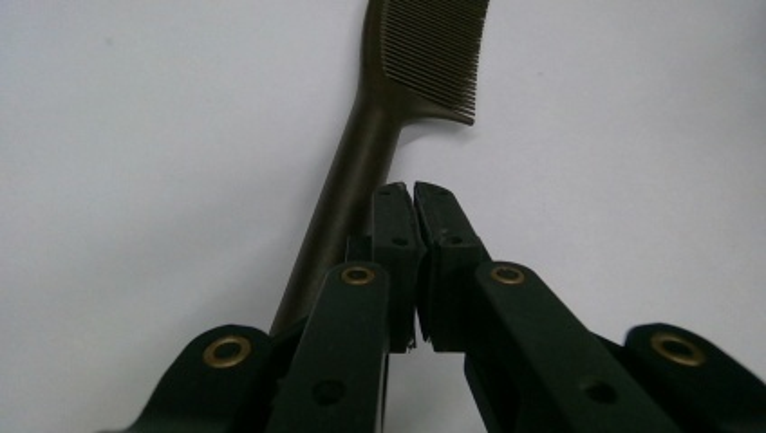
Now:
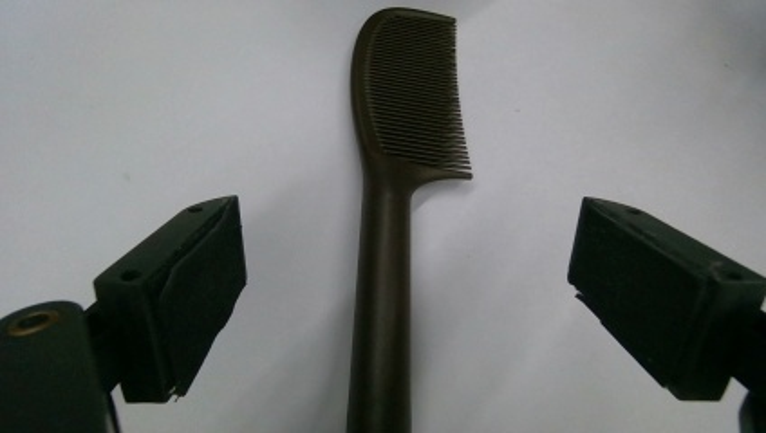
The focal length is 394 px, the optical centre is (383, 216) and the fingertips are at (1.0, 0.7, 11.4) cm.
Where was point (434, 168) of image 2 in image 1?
[435, 105]
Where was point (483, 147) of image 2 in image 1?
[494, 99]
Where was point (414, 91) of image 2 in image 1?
[435, 26]
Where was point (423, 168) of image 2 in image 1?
[424, 101]
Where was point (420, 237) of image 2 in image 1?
[401, 171]
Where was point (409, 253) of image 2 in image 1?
[384, 178]
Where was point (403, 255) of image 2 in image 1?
[378, 179]
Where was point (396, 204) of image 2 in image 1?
[384, 124]
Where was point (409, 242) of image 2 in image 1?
[388, 169]
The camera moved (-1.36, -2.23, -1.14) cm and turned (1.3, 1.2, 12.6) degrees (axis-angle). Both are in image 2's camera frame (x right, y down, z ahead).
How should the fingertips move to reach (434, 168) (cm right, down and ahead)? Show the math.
Same point in image 1: (435, 105)
Lens distortion: small
Without the rotation = (435, 105) rotated by (-1.3, -1.2, -12.6) degrees = (402, 107)
Shift in y = 107 - 168 = -61 px
Pixels from centre = 107 - 216 = -109 px
Depth = (focal length × move down - pixels from centre × move ahead) / shift = (394 × (-2.23) - (-109) × (-1.14)) / (-61) = (-878.62 - 124.26) / (-61) = -1002.88 / (-61) = 16.4 cm
Right of the camera = (x - centre x) × depth / focal length = (434 - 383) × 16.4 / 394 = 2.1 cm
Down from the camera = (y - centre y) × depth / focal length = (168 - 216) × 16.4 / 394 = -2.0 cm
From the fingertips = (right, down, depth) - fingertips = (2.1, -2.0, 16.4) - (1.0, 0.7, 11.4) = (1.1, -2.7, 5.0) cm
Is that point where the fingertips would close? no
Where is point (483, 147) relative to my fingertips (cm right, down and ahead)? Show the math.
Same point in image 1: (494, 99)
Lens distortion: small
Without the rotation = (494, 99) rotated by (-1.3, -1.2, -12.6) degrees = (458, 89)
Shift in y = 89 - 147 = -58 px
Pixels from centre = 89 - 216 = -127 px
Depth = (focal length × move down - pixels from centre × move ahead) / shift = (394 × (-2.23) - (-127) × (-1.14)) / (-58) = (-878.62 - 144.78) / (-58) = -1023.4 / (-58) = 17.6 cm
Right of the camera = (x - centre x) × depth / focal length = (483 - 383) × 17.6 / 394 = 4.5 cm
Down from the camera = (y - centre y) × depth / focal length = (147 - 216) × 17.6 / 394 = -3.1 cm
From the fingertips = (right, down, depth) - fingertips = (4.5, -3.1, 17.6) - (1.0, 0.7, 11.4) = (3.5, -3.8, 6.2) cm
Is that point where the fingertips would close? no
